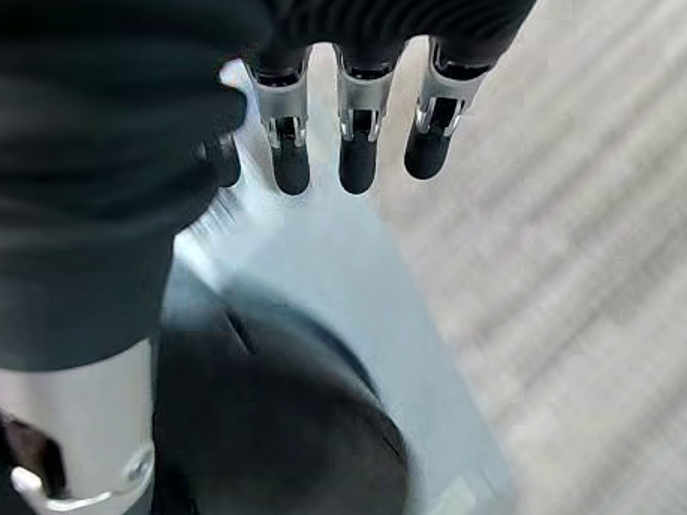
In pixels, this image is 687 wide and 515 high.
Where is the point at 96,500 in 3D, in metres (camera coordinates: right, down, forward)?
(-0.043, 0.043, 0.076)

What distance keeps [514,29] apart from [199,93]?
0.277 ft

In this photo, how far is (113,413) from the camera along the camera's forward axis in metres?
0.068

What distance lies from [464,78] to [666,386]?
555mm

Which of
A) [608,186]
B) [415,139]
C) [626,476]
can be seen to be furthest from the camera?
[608,186]

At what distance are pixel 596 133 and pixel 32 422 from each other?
77.5 cm

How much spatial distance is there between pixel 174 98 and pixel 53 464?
5.9 cm

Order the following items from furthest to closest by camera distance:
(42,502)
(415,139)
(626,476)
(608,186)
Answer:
1. (608,186)
2. (626,476)
3. (415,139)
4. (42,502)

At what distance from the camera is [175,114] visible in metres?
0.049

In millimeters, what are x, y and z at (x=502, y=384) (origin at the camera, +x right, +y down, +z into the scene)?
(184, 148, 551)

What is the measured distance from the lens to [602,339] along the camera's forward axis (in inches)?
22.55

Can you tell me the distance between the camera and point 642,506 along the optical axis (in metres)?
0.490

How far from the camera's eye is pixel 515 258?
63.0 cm

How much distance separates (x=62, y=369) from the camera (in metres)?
0.058

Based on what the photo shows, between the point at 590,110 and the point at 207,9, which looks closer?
the point at 207,9

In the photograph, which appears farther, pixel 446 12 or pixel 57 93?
pixel 446 12

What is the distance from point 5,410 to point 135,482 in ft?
0.093

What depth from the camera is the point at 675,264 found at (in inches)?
23.86

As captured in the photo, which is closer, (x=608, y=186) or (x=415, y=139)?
(x=415, y=139)

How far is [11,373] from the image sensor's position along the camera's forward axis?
57 millimetres

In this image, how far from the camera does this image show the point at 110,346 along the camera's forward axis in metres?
0.059

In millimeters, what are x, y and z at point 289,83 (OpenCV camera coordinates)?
(-16, -50, 142)

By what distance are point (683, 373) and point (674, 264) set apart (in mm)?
136
